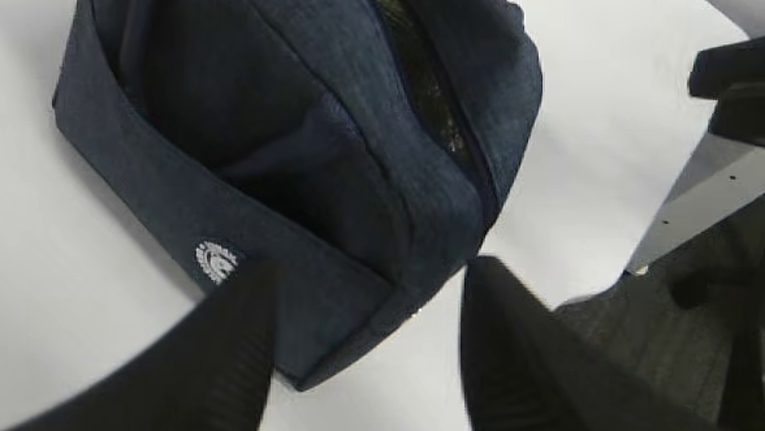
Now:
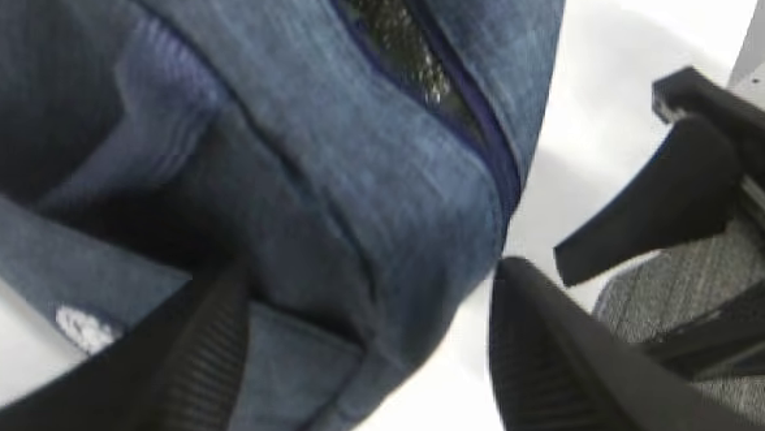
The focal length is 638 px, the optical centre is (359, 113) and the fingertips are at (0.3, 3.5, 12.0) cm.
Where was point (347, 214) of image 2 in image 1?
[406, 199]
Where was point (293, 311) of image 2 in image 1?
[356, 258]
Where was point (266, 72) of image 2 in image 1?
[374, 124]
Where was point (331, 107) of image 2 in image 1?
[400, 146]
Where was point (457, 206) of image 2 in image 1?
[459, 209]
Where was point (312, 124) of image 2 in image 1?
[393, 153]
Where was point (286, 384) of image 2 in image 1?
[340, 306]
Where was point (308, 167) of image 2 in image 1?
[392, 174]
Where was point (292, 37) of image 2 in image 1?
[384, 107]
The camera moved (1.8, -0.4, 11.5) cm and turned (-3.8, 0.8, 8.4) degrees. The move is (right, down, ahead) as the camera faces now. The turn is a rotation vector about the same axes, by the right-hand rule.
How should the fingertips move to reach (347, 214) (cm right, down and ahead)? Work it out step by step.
Same point in image 1: (406, 199)
Lens distortion: small
With the camera's turn undone = (406, 199) rotated by (3.8, -0.8, -8.4) degrees = (406, 149)
Parallax in y = 149 − 214 = -65 px
Pixels from centre = 149 − 113 = 36 px
Depth = (focal length × move down − pixels from centre × move ahead) ÷ parallax = (638 × (-0.4) − 36 × 11.5) ÷ (-65) = (-255.2 − 414) ÷ (-65) = -669.2 ÷ (-65) = 10.3 cm
Right of the camera = (x − centre x) × depth ÷ focal length = (347 − 359) × 10.3 ÷ 638 = -0.2 cm
Down from the camera = (y − centre y) × depth ÷ focal length = (214 − 113) × 10.3 ÷ 638 = 1.6 cm
From the fingertips = (right, down, depth) − fingertips = (-0.2, 1.6, 10.3) − (0.3, 3.5, 12.0) = (-0.5, -1.9, -1.7) cm
Between the fingers? no
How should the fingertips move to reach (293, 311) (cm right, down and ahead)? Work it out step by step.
Same point in image 1: (356, 258)
Lens distortion: small
With the camera's turn undone = (356, 258) rotated by (3.8, -0.8, -8.4) degrees = (365, 214)
Parallax in y = 214 − 311 = -97 px
Pixels from centre = 214 − 113 = 101 px
Depth = (focal length × move down − pixels from centre × move ahead) ÷ parallax = (638 × (-0.4) − 101 × 11.5) ÷ (-97) = (-255.2 − 1161.5) ÷ (-97) = -1416.7 ÷ (-97) = 14.6 cm
Right of the camera = (x − centre x) × depth ÷ focal length = (293 − 359) × 14.6 ÷ 638 = -1.5 cm
Down from the camera = (y − centre y) × depth ÷ focal length = (311 − 113) × 14.6 ÷ 638 = 4.5 cm
From the fingertips = (right, down, depth) − fingertips = (-1.5, 4.5, 14.6) − (0.3, 3.5, 12.0) = (-1.8, 1.0, 2.6) cm
Between the fingers? no
